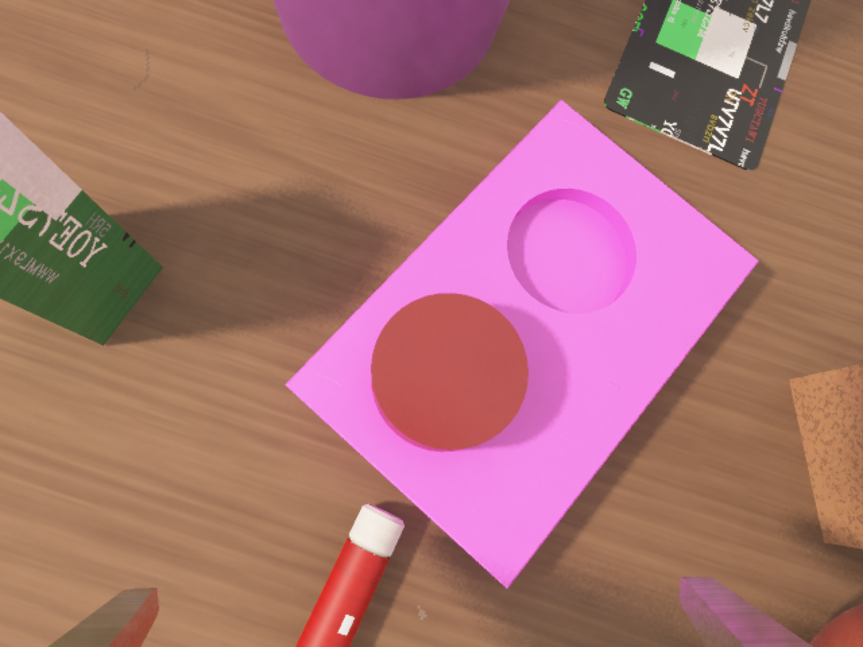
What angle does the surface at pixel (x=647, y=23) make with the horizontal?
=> 0°
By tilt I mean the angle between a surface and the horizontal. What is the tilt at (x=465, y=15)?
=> 86°
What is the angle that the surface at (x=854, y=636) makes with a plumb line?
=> 0°
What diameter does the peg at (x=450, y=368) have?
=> 4 cm
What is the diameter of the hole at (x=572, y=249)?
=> 4 cm
